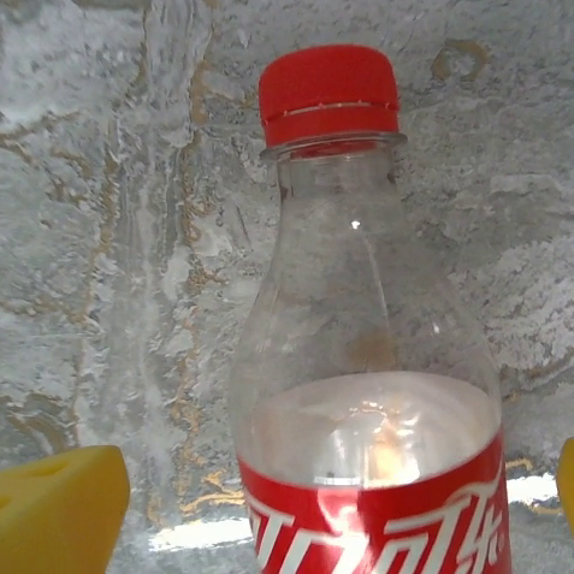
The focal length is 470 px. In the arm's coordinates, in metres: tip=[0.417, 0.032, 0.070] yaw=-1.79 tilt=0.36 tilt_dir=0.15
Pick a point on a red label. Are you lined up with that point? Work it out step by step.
Red label: at (441, 525)
Where the gripper would land: (342, 463)
Offset right in the picture ≈ 0.019 m
Offset up in the picture ≈ -0.009 m
Picture right, in the arm's axes = (cos(yaw), sin(yaw)) = (cos(-1.79), sin(-1.79)) = (-0.217, -0.976)
Picture up, in the arm's axes = (-sin(yaw), cos(yaw)) = (0.976, -0.217)
Move = offset right * picture right + offset up * picture up = 0.019 * (-0.217, -0.976) + (-0.009) * (0.976, -0.217) = (-0.013, -0.017) m
New position = tip + move = (0.417, 0.032) + (-0.013, -0.017) = (0.404, 0.015) m
Distance to move = sqrt((-0.013)^2 + (-0.017)^2) = 0.021 m
Lined up (within 0.02 m)? 0.021 >= 0.02, so no
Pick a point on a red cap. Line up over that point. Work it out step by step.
Red cap: at (331, 89)
Where the gripper would land: (342, 463)
Offset right in the picture ≈ -0.001 m
Offset up in the picture ≈ 0.073 m
Picture right, in the arm's axes = (cos(yaw), sin(yaw)) = (cos(-1.79), sin(-1.79)) = (-0.217, -0.976)
Picture up, in the arm's axes = (-sin(yaw), cos(yaw)) = (0.976, -0.217)
Move = offset right * picture right + offset up * picture up = -0.001 * (-0.217, -0.976) + 0.073 * (0.976, -0.217) = (0.071, -0.015) m
New position = tip + move = (0.417, 0.032) + (0.071, -0.015) = (0.488, 0.017) m
Distance to move = sqrt(0.071^2 + (-0.015)^2) = 0.073 m
Lined up already (within 0.02 m)? 0.073 >= 0.02, so no
